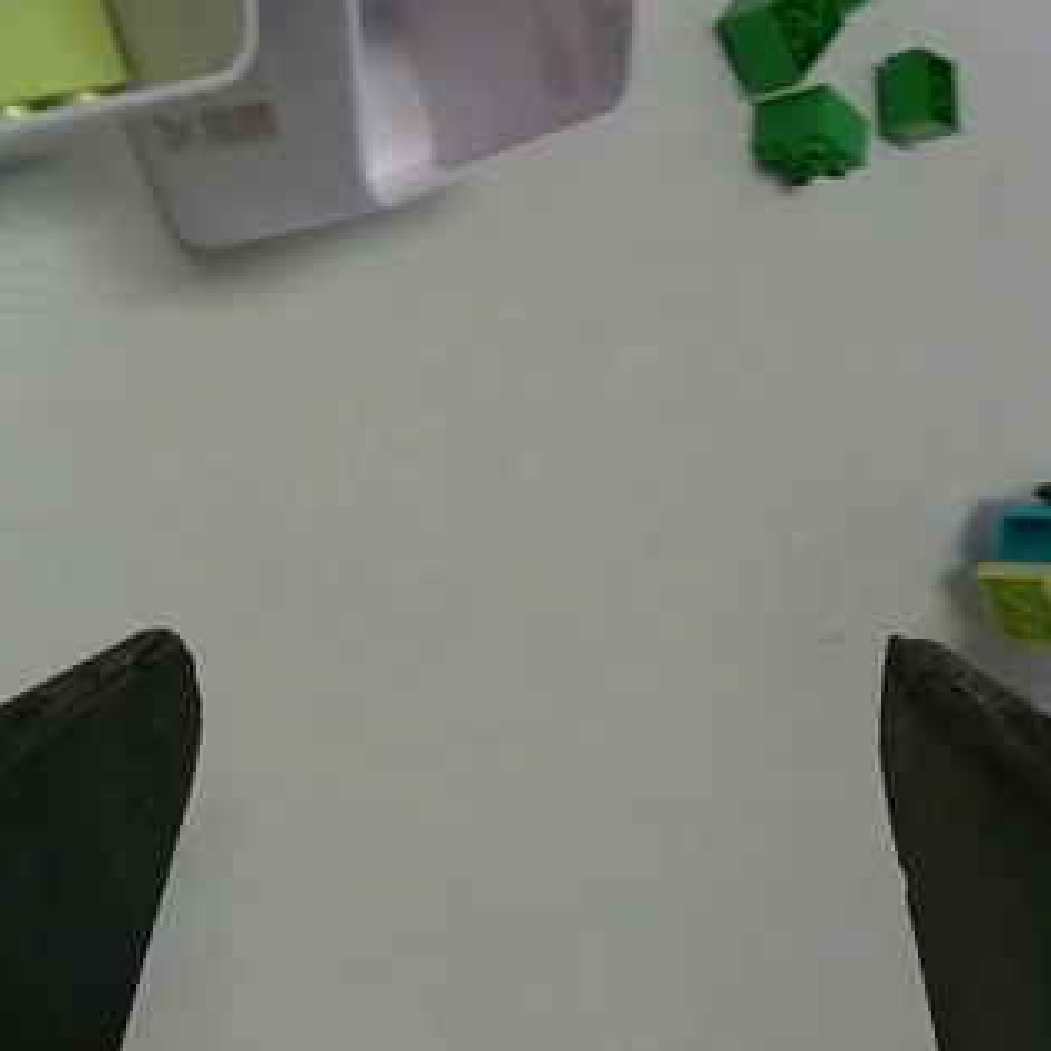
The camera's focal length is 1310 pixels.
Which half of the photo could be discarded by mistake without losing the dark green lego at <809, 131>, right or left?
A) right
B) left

B)

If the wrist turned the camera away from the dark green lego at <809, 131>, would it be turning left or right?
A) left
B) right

A)

